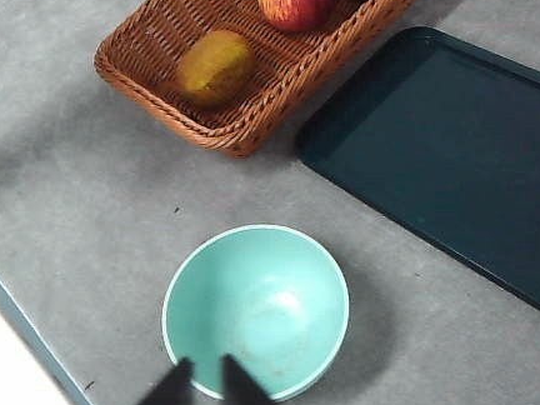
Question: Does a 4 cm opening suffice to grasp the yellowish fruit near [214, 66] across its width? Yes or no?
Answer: No.

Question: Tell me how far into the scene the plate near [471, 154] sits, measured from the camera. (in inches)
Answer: The depth is 16.4 in.

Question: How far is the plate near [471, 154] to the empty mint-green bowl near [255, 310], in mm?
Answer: About 196 mm.

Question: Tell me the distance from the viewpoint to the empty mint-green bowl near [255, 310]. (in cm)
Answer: Somewhere near 41.1 cm.

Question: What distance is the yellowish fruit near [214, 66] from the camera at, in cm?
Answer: That's 46.9 cm.

